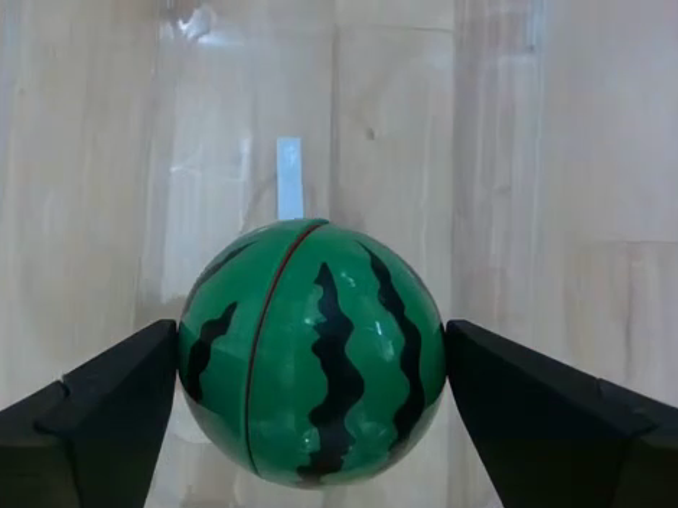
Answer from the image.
the dark-green striped ball at (x=312, y=351) offset left or right (centimeters; count left as positive) ... 0.3
